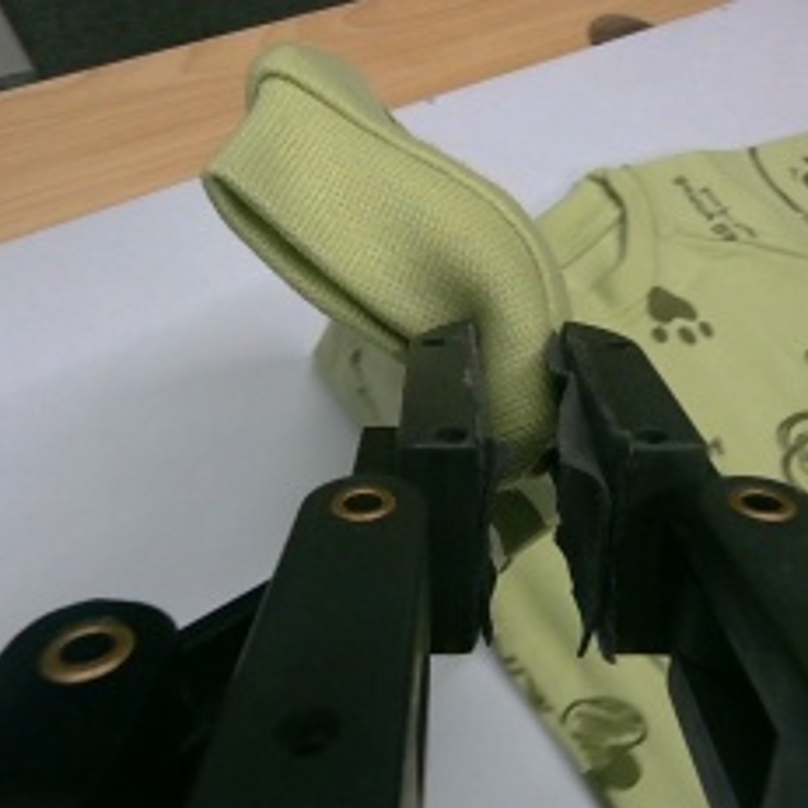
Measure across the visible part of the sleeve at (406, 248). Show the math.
True size ≈ 5.8 cm
Opposite edges: (246, 104), (550, 378)
Size in the image = √((550 − 246)² + (378 − 104)²) = 409 px
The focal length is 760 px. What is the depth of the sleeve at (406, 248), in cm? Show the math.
Depth = focal length × true size / size in the image = 760 × 5.8 / 409 = 10.8 cm
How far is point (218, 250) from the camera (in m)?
0.281
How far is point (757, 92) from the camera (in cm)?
38.5
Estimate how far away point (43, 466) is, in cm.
23.0
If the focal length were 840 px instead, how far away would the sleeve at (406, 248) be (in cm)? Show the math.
Depth = focal length × true size / size in the image = 840 × 5.8 / 409 = 11.9 cm
